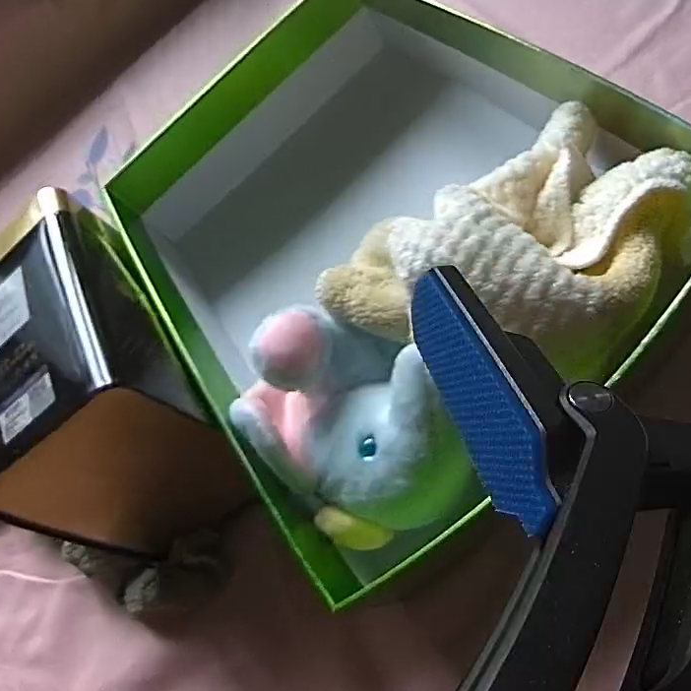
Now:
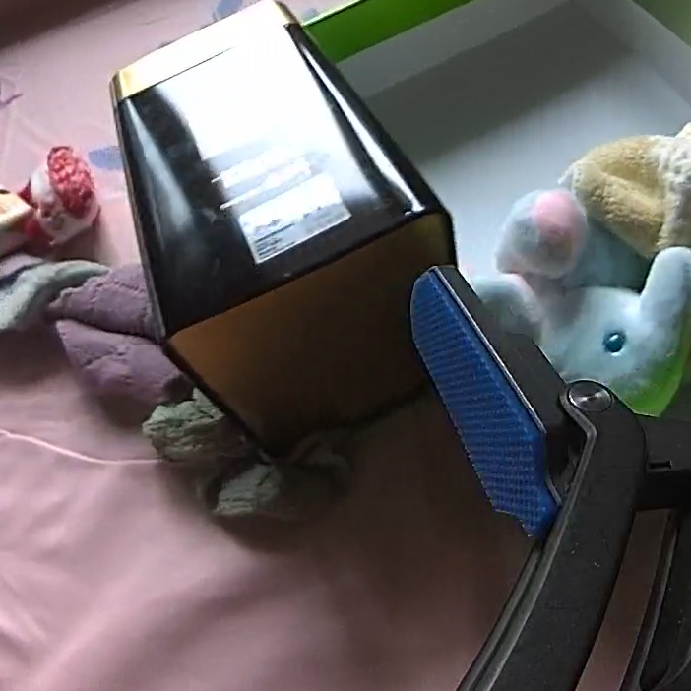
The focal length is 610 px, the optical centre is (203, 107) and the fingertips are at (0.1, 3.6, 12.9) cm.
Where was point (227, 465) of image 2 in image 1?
[124, 574]
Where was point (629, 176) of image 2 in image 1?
[385, 265]
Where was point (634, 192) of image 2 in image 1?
[386, 284]
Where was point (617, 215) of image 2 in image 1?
[361, 317]
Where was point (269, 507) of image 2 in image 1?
[154, 604]
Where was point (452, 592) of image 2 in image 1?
[322, 659]
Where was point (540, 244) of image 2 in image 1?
[268, 371]
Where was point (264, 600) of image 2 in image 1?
[179, 679]
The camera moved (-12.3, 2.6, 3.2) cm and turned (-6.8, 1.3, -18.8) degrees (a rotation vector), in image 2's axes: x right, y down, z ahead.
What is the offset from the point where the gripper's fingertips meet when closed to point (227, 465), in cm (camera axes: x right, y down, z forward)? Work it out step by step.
In image 1: (124, 574)
Lens distortion: too large to triangulate
Estimated depth ~ 22.7 cm
Right of the camera ~ 1.0 cm
Down from the camera ~ 15.3 cm
From the fingertips = (right, down, depth) - fingertips = (1.0, 15.3, 22.7) - (0.1, 3.6, 12.9) = (0.9, 11.7, 9.8) cm
Between the fingers? no
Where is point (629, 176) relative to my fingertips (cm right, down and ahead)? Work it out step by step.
In image 1: (385, 265)
Lens distortion: too large to triangulate
Estimated depth ~ 19.4 cm
Right of the camera ~ 16.6 cm
Down from the camera ~ 2.7 cm
From the fingertips = (right, down, depth) - fingertips = (16.6, 2.7, 19.4) - (0.1, 3.6, 12.9) = (16.5, -0.9, 6.5) cm
Between the fingers? no
